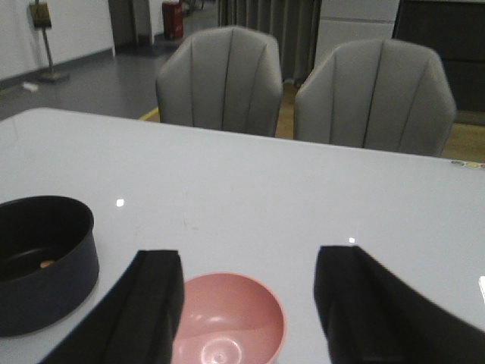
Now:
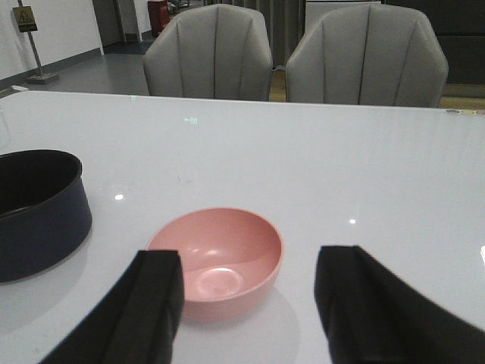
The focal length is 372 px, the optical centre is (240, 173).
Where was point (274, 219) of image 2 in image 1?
[276, 280]
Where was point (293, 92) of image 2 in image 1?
[301, 125]
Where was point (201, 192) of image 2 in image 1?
[206, 242]
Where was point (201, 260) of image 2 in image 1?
[204, 326]
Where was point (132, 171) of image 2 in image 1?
[139, 212]
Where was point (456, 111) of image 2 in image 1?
[460, 162]
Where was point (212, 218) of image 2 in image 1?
[216, 284]
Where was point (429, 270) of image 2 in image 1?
hidden
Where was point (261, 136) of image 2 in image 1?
[268, 180]
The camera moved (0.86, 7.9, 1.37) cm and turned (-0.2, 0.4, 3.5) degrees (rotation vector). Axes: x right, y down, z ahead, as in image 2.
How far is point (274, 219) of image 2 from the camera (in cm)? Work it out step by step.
In image 1: (276, 280)
Lens distortion: small
With the camera's turn undone = (276, 280) rotated by (0.2, -0.4, -3.5) degrees = (280, 276)
Disparity in y = 276 - 219 = 57 px
Pixels from centre = 276 - 173 = 103 px
Depth = (focal length · move down - pixels from centre · move ahead) / disparity = (372 · 7.9 - 103 · 1.37) / 57 = (2938.8 - 141.11) / 57 = 2797.69 / 57 = 49.1 cm
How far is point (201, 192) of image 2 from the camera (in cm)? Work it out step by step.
In image 1: (206, 242)
Lens distortion: small
With the camera's turn undone = (206, 242) rotated by (0.2, -0.4, -3.5) degrees = (208, 243)
Disparity in y = 243 - 192 = 51 px
Pixels from centre = 243 - 173 = 70 px
Depth = (focal length · move down - pixels from centre · move ahead) / disparity = (372 · 7.9 - 70 · 1.37) / 51 = (2938.8 - 95.9) / 51 = 2842.9 / 51 = 55.7 cm
